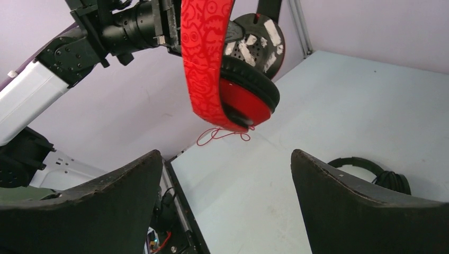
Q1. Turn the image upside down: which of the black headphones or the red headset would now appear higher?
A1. the black headphones

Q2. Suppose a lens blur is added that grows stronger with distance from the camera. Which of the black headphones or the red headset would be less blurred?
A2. the red headset

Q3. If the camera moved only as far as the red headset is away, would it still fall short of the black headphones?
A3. yes

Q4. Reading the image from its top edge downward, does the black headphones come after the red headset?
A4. yes

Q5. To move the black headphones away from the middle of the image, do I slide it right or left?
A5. right

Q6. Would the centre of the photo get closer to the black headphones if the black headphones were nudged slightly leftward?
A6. yes

